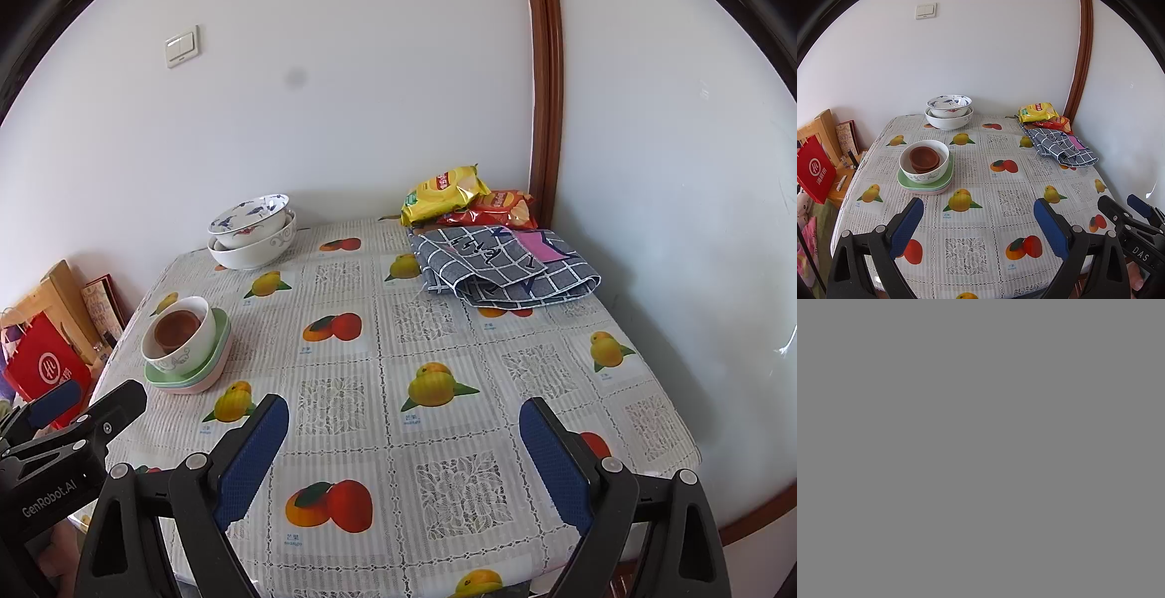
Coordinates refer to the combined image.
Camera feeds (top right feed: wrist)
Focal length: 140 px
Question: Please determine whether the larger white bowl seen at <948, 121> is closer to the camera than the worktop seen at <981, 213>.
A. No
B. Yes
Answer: A

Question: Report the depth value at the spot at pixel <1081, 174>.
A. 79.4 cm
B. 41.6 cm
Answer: B

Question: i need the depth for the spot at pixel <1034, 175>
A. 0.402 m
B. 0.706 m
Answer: A

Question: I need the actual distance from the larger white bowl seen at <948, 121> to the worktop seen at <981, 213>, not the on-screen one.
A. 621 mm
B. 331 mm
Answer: B

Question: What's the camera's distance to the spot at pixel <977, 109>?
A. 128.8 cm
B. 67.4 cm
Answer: B

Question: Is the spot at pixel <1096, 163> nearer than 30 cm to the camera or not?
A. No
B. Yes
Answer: A

